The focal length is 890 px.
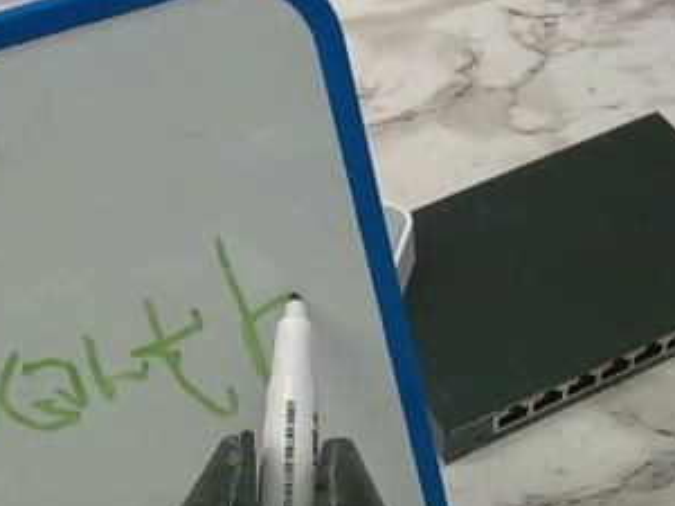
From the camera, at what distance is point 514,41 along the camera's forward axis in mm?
478

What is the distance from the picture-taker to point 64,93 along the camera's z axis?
165 mm

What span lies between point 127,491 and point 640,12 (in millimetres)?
398

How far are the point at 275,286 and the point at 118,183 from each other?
0.04 meters

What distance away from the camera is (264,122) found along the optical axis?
17.4 cm

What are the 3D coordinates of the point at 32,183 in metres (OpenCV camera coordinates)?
(-0.058, -0.013, 0.168)

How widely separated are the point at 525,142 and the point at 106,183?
0.953ft

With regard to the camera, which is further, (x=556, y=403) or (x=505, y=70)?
(x=505, y=70)

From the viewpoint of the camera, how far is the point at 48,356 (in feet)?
0.59

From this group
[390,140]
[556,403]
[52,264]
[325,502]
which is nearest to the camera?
[325,502]

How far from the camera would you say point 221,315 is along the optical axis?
0.604 feet

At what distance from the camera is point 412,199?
1.348 feet

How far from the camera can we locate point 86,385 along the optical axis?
0.18 metres

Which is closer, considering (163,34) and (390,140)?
(163,34)

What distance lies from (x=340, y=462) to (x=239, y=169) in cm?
6.8

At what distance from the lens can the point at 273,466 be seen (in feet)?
0.44

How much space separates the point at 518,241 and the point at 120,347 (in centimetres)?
21.0

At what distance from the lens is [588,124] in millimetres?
430

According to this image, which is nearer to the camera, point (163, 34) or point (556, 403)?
point (163, 34)

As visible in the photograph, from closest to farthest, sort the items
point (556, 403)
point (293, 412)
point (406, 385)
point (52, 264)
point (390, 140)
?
point (293, 412) → point (52, 264) → point (406, 385) → point (556, 403) → point (390, 140)

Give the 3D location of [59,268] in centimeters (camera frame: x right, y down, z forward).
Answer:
(-5.5, 0.3, 17.5)

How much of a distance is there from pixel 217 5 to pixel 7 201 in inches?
2.11

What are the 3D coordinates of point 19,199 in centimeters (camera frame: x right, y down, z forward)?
(-6.0, -1.0, 16.9)
